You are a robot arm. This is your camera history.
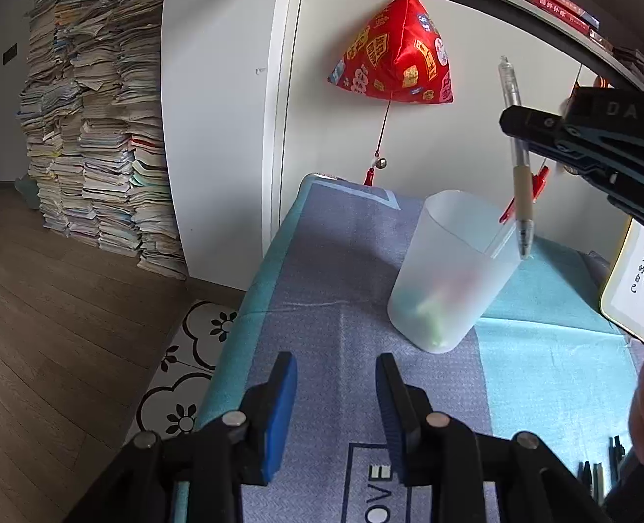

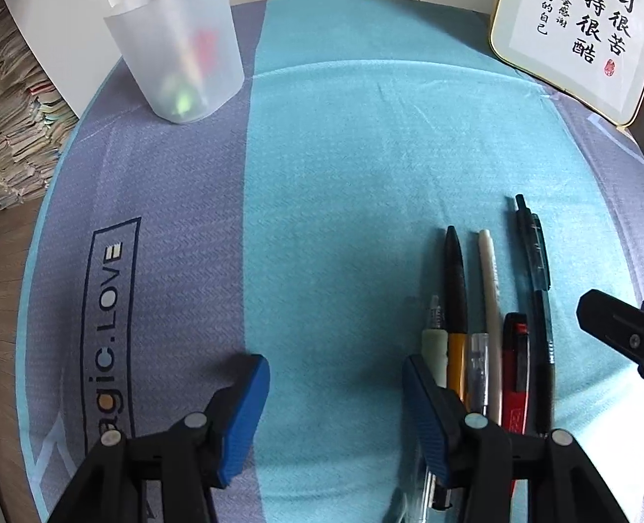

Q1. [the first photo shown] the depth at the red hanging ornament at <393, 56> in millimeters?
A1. Around 298 millimeters.

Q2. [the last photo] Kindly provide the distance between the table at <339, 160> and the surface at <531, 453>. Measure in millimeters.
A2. Around 158 millimeters.

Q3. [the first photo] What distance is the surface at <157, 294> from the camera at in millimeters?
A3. Around 858 millimeters.

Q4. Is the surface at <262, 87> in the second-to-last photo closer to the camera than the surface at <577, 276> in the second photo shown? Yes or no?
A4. No.

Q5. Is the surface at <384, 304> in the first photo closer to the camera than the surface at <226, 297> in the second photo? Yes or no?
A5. No.

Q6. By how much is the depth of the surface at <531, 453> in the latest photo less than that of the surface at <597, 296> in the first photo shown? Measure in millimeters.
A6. 231 millimeters.

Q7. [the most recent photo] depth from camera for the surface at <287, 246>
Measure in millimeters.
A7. Around 143 millimeters.

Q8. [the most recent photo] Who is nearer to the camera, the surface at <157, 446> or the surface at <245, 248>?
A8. The surface at <157, 446>.

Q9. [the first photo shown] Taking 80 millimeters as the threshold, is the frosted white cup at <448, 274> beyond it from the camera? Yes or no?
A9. Yes.

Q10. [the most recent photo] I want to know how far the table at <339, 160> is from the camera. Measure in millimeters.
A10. Around 161 millimeters.

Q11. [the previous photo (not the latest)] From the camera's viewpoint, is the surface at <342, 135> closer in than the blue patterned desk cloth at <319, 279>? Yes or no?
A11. No.

